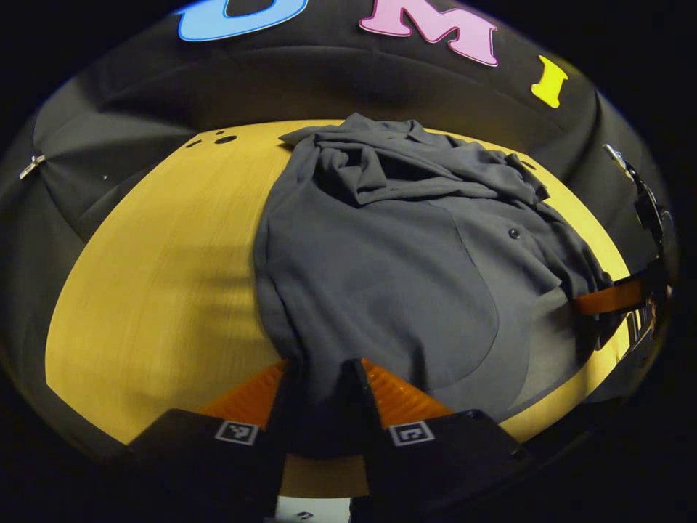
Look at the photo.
Question: So how far away from us is the table at <152, 290> in this picture?
Answer: 162 mm.

Question: How far is the surface at <160, 282> from me, looking through this camera?
Answer: 168 mm.

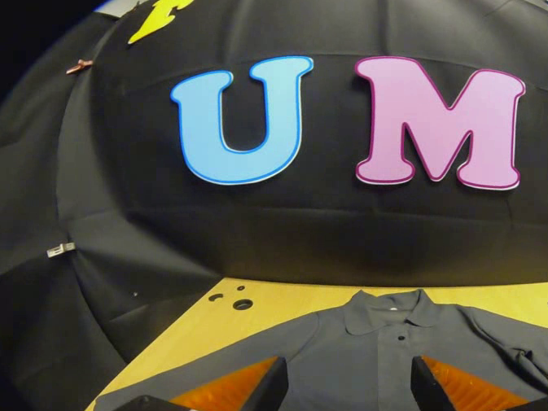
Question: So how far away from us is the yellow table at <287, 300> in this picture?
Answer: 603 mm.

Question: How far is the dark grey long-sleeved collared shirt at <361, 369> from me, looking through this camera?
Answer: 323 mm.

